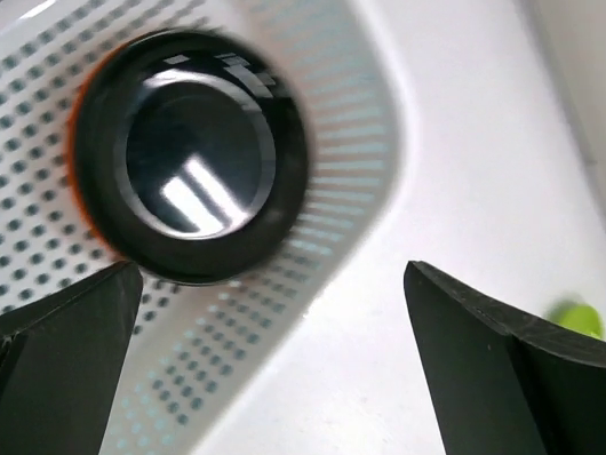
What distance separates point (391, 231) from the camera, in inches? 16.1
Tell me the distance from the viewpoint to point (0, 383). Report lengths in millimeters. 77
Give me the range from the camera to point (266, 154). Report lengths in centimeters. 29.4
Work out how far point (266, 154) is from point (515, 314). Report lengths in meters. 0.219
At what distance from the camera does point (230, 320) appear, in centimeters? 28.2
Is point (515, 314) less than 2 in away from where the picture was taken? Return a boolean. false
